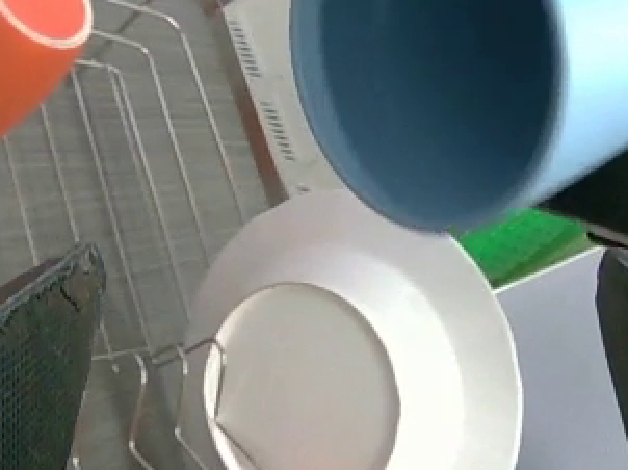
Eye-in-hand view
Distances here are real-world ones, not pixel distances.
straight-line distance the spot at pixel x=435, y=177 to the spot at pixel x=342, y=283	0.229 m
sensor-to-spot at pixel x=277, y=7 distance	0.684 m
the spot at pixel x=161, y=369 camera depth	0.519 m
